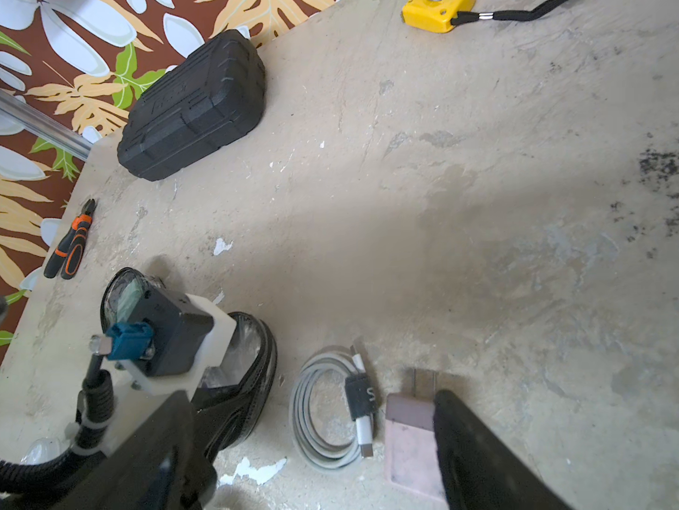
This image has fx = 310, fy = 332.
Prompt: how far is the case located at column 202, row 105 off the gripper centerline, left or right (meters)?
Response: Left by 0.137 meters

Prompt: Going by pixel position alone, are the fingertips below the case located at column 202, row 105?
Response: Yes

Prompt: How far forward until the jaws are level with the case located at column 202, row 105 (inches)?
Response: 13.7 inches

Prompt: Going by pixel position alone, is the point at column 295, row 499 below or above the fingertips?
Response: Below

